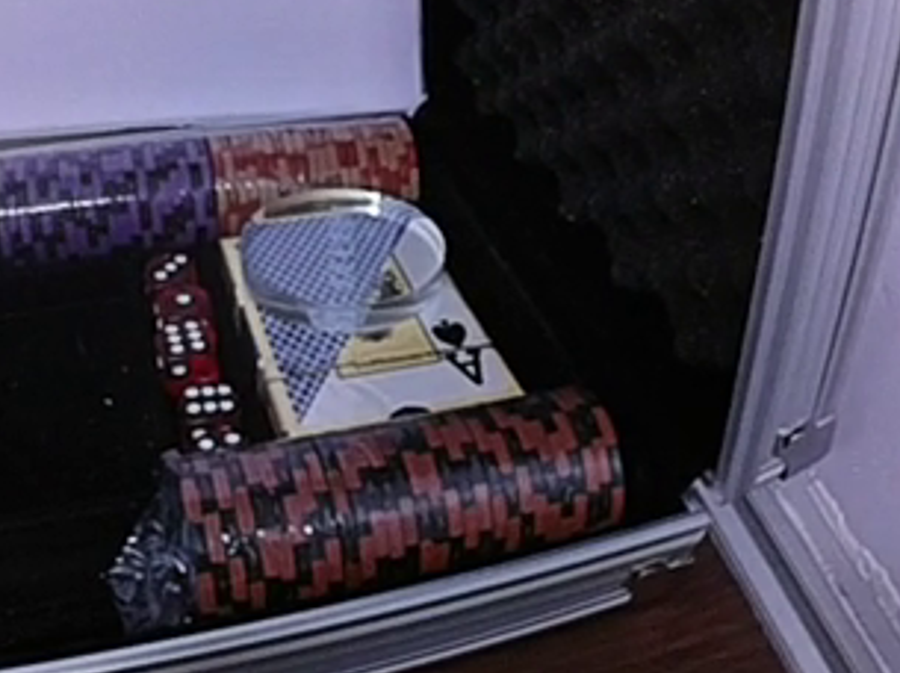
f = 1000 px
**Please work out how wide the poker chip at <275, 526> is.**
~3.4 cm

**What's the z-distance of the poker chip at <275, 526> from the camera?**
~19.9 cm

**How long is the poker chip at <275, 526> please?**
~11.7 cm

